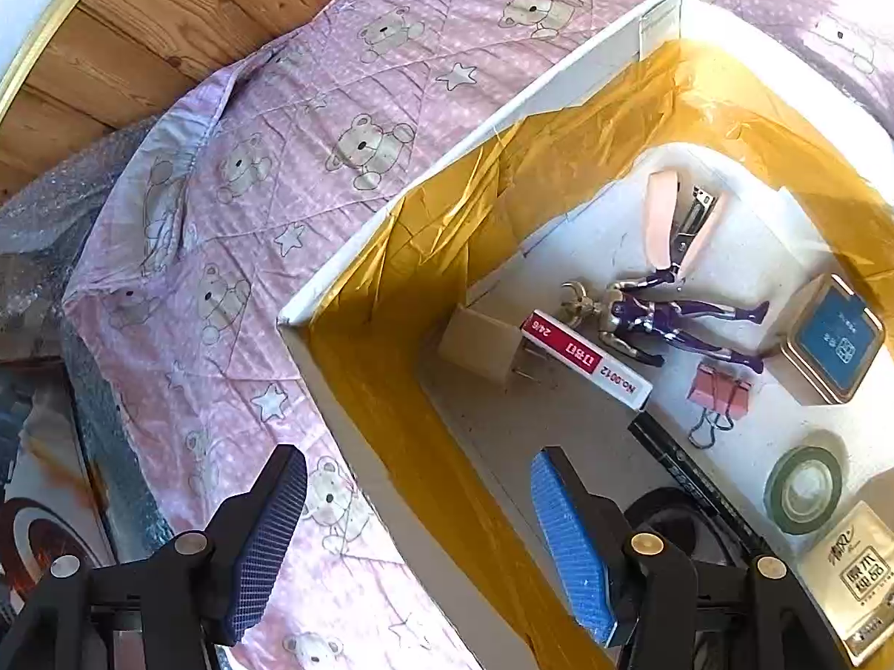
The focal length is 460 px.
To reach the white box at pixel (566,81), the binder clip at pixel (719,392) would have to move horizontally in the image, toward the left.
In the camera's frame, moving the white box at pixel (566,81) to where the pink stapler at pixel (662,218) is takes 7.1cm to the right, 3.5cm down and 6.2cm forward.
to get centred horizontally in the frame, the marker at pixel (692,477) needs to go left.
To reach the white charger at pixel (478,343), the pink stapler at pixel (662,218) would have to move horizontally in the image, toward the left.
the on-screen vertical direction for getting the red staple box at pixel (584,359) to the pink stapler at pixel (662,218) is up
Pushing the white charger at pixel (478,343) to the white box at pixel (566,81) moves it, in depth from the camera, closer
For horizontal centring in the image, the red staple box at pixel (584,359) has to move to the left.
Along the image's vertical axis, the white box at pixel (566,81) is displaced from the binder clip at pixel (719,392) in this direction: up.
